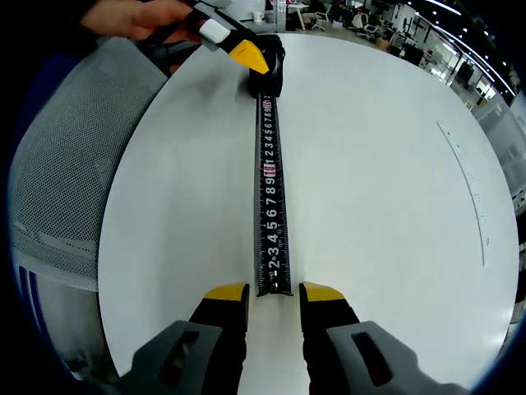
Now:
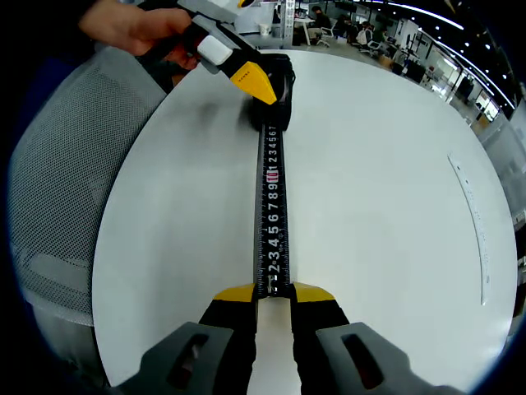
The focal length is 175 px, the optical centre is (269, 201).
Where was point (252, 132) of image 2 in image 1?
[250, 99]
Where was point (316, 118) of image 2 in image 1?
[308, 89]
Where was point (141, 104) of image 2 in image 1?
[144, 89]
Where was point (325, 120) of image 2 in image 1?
[316, 91]
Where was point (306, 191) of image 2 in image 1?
[299, 147]
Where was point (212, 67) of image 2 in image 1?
[212, 45]
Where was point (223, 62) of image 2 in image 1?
[222, 40]
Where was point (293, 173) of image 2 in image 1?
[286, 132]
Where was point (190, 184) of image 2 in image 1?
[193, 147]
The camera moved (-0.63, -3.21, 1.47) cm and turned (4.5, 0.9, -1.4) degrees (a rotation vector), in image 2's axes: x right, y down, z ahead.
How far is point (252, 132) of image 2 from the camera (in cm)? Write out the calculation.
Match in image 1: (250, 99)
Lens distortion: too large to triangulate
Depth by eye: about 19.9 cm
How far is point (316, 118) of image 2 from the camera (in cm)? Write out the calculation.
Match in image 1: (308, 89)
Lens distortion: too large to triangulate
Depth by eye: about 21.3 cm
